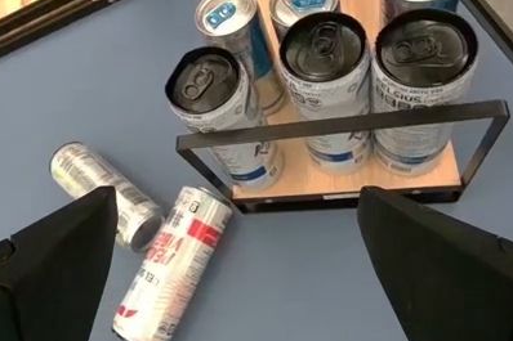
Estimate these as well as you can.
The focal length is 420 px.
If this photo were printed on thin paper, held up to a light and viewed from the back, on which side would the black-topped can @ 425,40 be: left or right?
left
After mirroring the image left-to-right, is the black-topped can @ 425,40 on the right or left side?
left
